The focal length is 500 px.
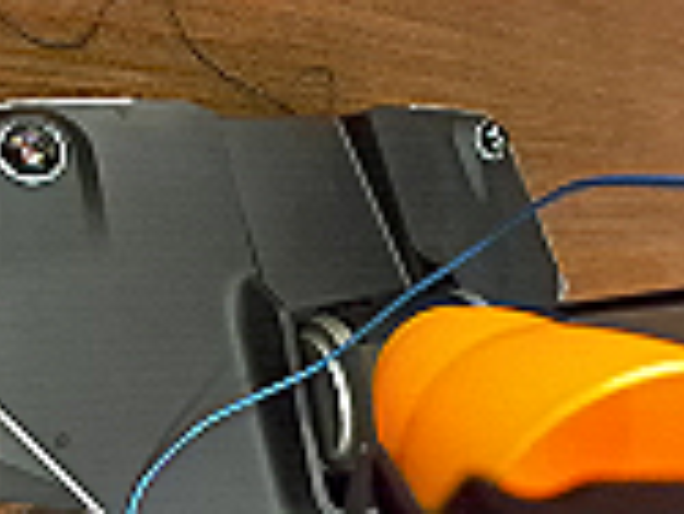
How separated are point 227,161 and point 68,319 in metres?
0.21

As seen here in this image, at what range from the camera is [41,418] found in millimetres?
344

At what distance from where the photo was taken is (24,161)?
1.267ft

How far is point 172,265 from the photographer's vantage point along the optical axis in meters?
0.42

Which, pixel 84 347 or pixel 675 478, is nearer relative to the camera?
pixel 675 478

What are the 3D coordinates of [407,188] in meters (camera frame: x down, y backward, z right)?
(-0.080, -0.587, 0.076)

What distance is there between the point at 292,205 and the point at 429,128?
0.22 metres

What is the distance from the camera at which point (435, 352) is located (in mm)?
186

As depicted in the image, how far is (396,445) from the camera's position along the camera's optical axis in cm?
17.1

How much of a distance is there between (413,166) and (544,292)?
0.23 meters

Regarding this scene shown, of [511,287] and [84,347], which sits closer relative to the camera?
[84,347]

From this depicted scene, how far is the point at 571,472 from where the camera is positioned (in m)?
0.19

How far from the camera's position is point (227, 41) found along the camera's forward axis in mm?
733

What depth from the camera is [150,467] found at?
36.4cm

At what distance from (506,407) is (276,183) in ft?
1.43

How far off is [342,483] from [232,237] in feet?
0.76

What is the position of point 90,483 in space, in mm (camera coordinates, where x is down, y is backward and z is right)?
(162, -344, -180)

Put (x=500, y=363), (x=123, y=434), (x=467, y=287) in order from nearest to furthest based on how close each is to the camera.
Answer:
1. (x=500, y=363)
2. (x=123, y=434)
3. (x=467, y=287)

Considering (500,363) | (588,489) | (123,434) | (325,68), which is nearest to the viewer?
(588,489)

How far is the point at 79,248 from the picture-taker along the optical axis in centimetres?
39.7

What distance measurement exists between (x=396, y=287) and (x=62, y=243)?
1.117 ft

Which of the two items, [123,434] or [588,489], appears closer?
[588,489]

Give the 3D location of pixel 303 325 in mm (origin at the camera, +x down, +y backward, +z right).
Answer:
(56, -403, -32)
